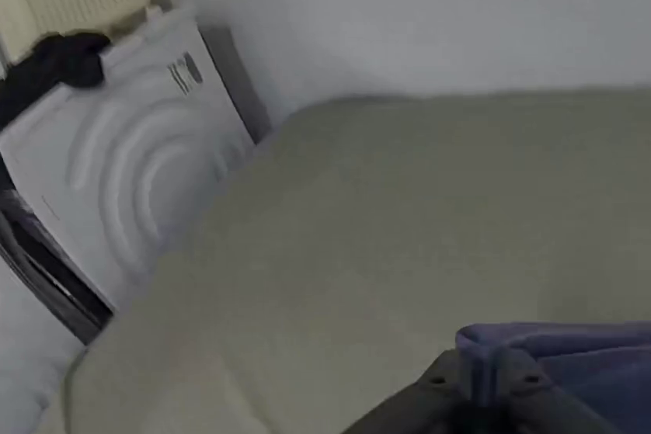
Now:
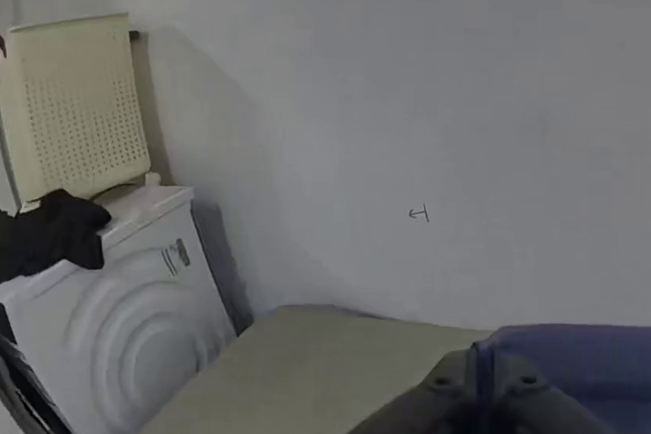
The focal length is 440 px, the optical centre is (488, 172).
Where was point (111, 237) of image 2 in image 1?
[111, 57]
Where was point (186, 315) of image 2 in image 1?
[200, 134]
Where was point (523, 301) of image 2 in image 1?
[567, 49]
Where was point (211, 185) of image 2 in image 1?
[216, 5]
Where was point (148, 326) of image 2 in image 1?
[161, 150]
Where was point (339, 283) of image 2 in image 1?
[363, 70]
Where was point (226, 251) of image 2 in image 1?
[240, 73]
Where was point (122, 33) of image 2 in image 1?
out of view
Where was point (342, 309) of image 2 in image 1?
[369, 99]
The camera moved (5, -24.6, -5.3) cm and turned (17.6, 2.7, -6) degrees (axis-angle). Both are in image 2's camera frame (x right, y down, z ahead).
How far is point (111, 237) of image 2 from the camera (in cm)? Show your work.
Same point in image 1: (111, 57)
Lens distortion: too large to triangulate
Depth ~ 70.8 cm
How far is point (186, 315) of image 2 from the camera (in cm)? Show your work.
Same point in image 1: (200, 134)
Lens distortion: too large to triangulate
Depth ~ 89.8 cm
